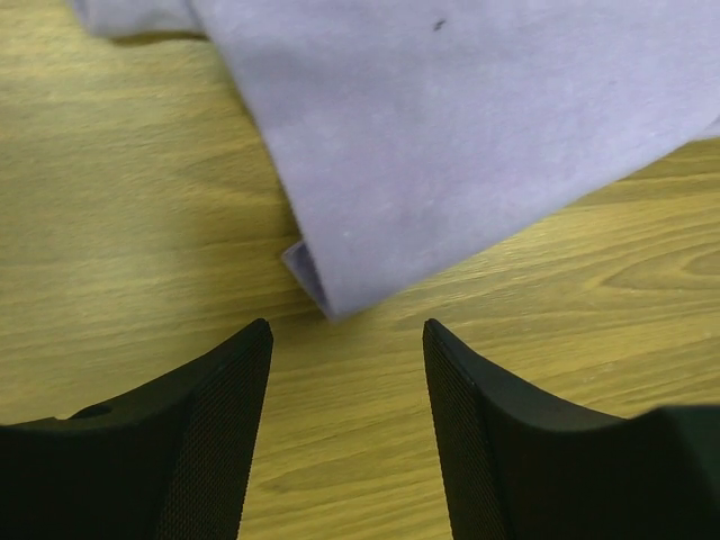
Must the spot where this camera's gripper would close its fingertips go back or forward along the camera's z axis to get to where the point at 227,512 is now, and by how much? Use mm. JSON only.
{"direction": "back", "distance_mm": 47}

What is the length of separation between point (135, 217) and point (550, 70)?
0.485ft

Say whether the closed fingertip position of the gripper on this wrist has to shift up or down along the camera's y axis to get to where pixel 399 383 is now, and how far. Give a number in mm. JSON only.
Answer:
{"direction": "down", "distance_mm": 30}

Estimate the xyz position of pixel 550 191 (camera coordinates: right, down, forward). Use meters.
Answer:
(0.072, -0.032, 0.168)

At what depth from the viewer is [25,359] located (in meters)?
0.149

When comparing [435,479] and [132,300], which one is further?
[435,479]

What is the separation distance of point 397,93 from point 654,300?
6.42 inches

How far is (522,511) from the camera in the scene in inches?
2.50

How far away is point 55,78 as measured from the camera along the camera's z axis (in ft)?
0.403

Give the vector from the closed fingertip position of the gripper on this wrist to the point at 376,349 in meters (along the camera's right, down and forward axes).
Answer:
(0.011, 0.014, 0.033)

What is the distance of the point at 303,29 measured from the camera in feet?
0.432

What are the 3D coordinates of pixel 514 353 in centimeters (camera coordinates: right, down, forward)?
(7.0, 3.6, 20.2)

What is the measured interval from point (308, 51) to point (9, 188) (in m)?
0.099

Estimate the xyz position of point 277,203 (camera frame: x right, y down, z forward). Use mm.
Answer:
(-29, -25, 151)

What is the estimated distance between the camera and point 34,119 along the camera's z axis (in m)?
0.125

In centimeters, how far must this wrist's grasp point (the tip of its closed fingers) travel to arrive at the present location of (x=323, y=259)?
2.6

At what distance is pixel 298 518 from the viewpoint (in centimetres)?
20.6

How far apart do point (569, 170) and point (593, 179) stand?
0.46 inches

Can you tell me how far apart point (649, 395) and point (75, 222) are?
0.912 feet

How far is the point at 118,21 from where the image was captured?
12.1cm

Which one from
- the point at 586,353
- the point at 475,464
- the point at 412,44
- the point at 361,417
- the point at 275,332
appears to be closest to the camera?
the point at 475,464

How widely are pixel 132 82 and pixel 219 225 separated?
0.049m

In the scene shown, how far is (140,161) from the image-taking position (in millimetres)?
136

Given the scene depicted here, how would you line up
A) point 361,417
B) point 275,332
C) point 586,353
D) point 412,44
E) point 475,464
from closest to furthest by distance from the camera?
point 475,464
point 412,44
point 275,332
point 361,417
point 586,353

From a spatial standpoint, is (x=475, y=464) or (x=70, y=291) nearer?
(x=475, y=464)

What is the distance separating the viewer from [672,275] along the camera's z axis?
20.9 centimetres
